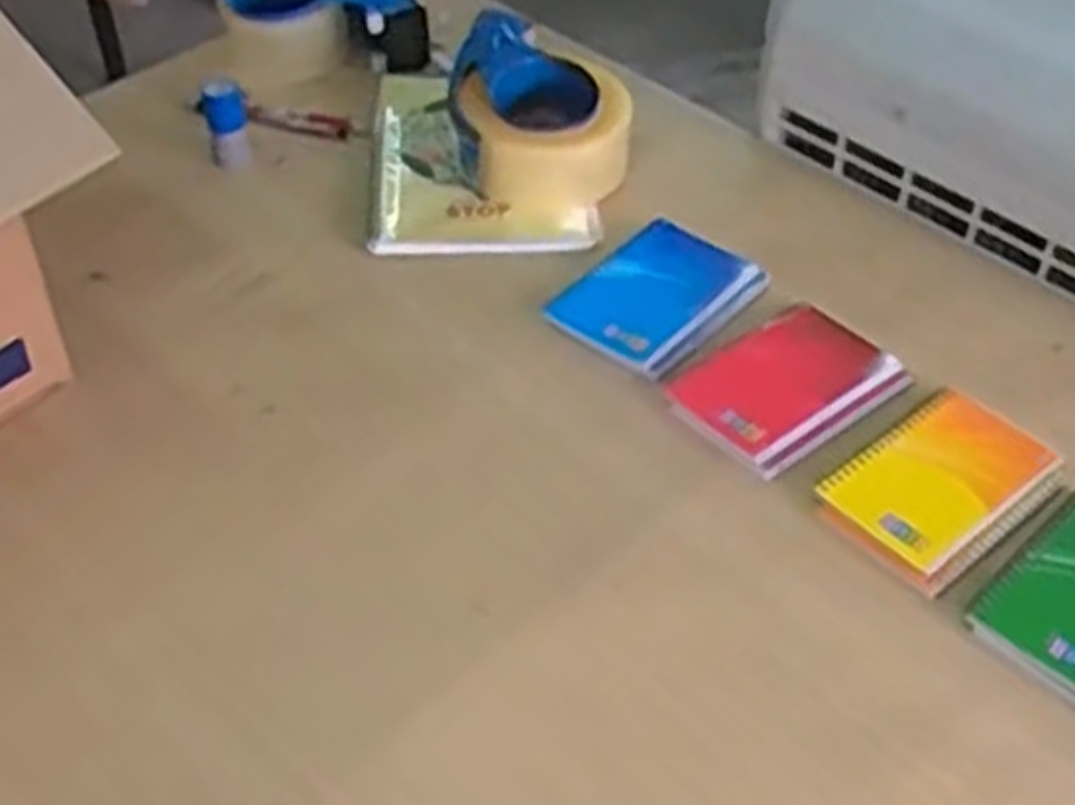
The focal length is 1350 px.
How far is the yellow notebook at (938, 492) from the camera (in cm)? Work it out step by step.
Edge pixels: (866, 551), (1013, 423)
Physical span: about 11.3 cm
Span in the image = sqrt((1013 - 866)^2 + (551 - 423)^2) = 195 px
Depth = focal length * physical span / span in the image = 1350 * 11.3 / 195 = 78.2 cm
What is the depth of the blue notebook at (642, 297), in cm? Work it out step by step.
Edge pixels: (544, 314), (766, 274)
Physical span: about 14.9 cm
Span in the image = sqrt((766 - 544)^2 + (314 - 274)^2) = 226 px
Depth = focal length * physical span / span in the image = 1350 * 14.9 / 226 = 89.0 cm
